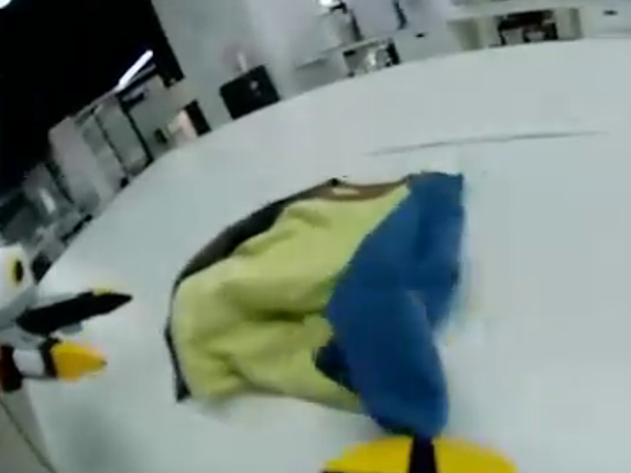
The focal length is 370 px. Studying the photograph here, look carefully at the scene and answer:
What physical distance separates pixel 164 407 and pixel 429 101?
61.5cm

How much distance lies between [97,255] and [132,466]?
809 millimetres

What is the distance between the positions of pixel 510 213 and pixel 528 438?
20.0 centimetres

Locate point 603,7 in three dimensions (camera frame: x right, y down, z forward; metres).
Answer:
(1.446, -1.347, 1.287)

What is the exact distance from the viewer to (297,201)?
1.537 ft

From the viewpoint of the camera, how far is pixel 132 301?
1.733 feet

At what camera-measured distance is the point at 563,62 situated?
558 millimetres

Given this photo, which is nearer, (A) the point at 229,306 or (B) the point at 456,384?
(B) the point at 456,384

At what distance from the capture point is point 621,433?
116 millimetres

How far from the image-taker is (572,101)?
41.1 centimetres

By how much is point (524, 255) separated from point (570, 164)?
0.145m

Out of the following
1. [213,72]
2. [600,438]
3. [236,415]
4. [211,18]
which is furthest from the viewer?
[213,72]

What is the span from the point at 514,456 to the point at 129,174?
21.460 feet

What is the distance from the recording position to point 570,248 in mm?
225

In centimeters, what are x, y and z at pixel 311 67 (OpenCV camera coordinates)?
(-9.2, -133.9, 275.5)

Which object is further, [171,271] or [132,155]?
[132,155]

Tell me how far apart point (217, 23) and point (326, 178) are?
261.9cm

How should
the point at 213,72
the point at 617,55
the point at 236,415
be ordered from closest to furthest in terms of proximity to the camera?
1. the point at 236,415
2. the point at 617,55
3. the point at 213,72

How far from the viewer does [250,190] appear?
0.633m

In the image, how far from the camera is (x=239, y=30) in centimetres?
241.8

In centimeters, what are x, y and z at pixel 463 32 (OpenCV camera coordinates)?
(88.8, -139.7, 206.8)

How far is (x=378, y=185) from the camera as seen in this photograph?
1.392 feet

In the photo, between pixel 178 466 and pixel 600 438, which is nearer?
pixel 600 438
